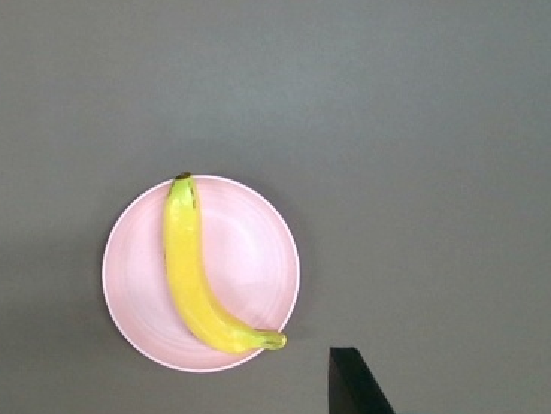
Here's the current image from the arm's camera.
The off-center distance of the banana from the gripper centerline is 1.9 centimetres right.
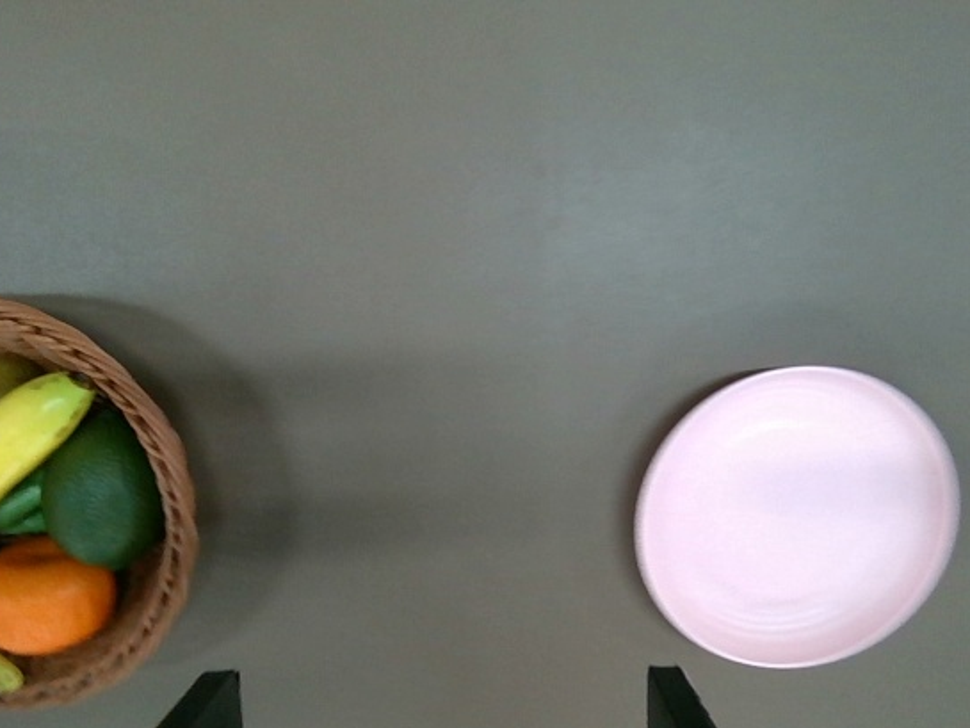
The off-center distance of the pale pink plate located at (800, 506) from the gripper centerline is 21.3 centimetres right.
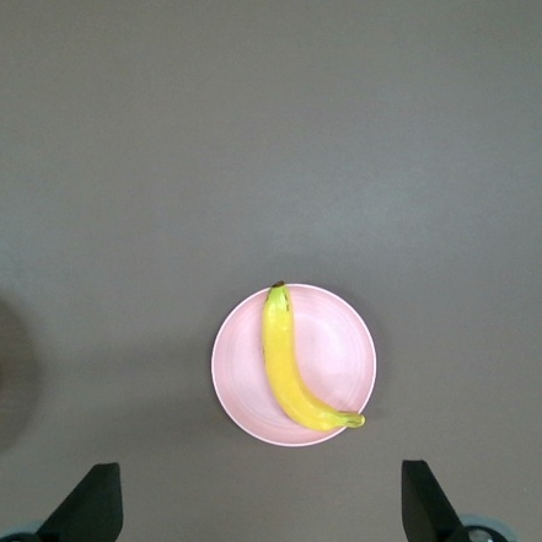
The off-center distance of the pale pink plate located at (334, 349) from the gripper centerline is 6.7 centimetres right.
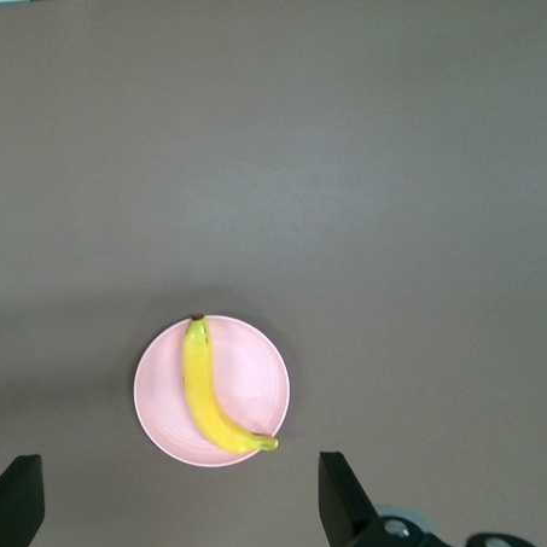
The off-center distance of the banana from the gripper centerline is 1.9 centimetres right.
